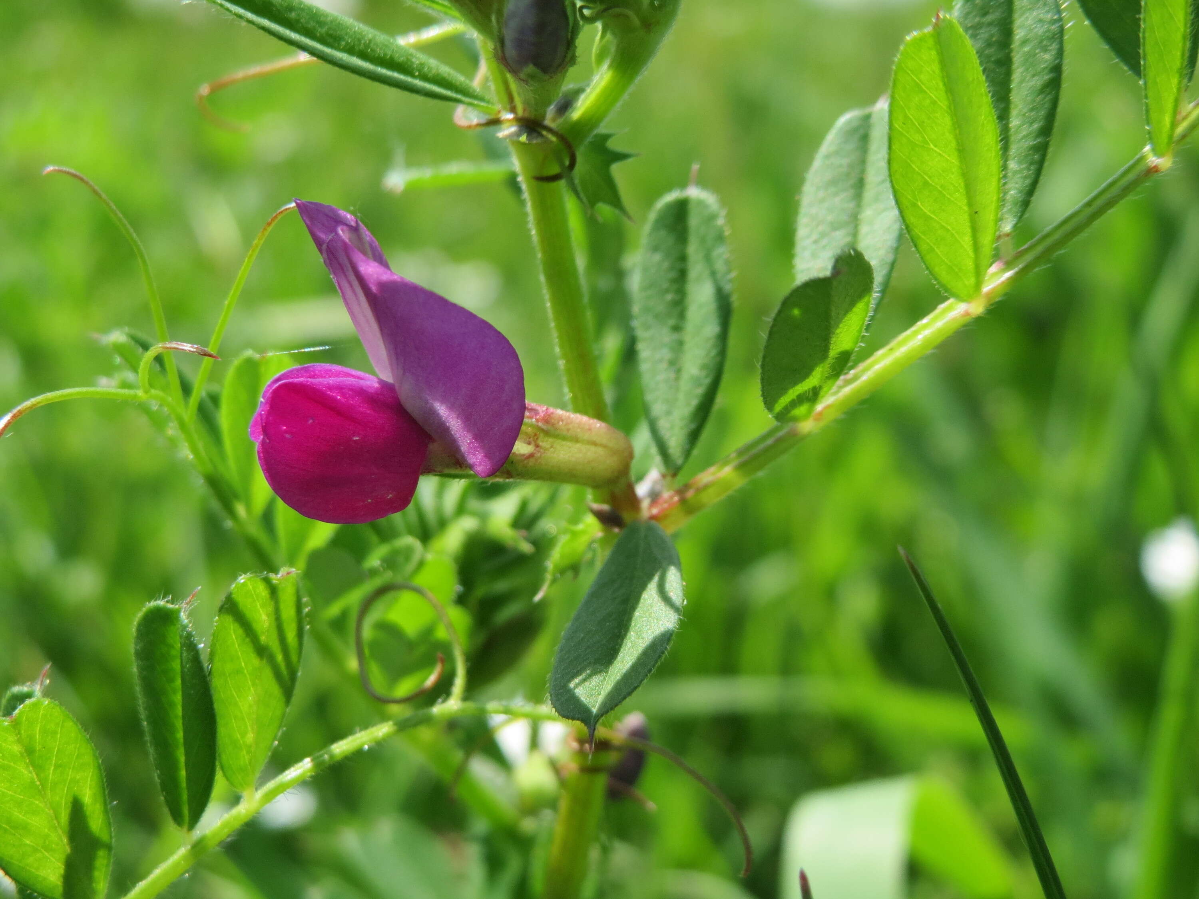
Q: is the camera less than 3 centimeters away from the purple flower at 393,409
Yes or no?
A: no
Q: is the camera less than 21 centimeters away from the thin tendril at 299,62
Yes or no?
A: yes
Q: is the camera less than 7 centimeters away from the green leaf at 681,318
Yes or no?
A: no
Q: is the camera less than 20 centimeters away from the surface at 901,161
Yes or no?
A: yes
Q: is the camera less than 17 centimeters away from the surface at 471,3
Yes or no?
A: yes
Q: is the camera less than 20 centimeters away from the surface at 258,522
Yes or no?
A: yes
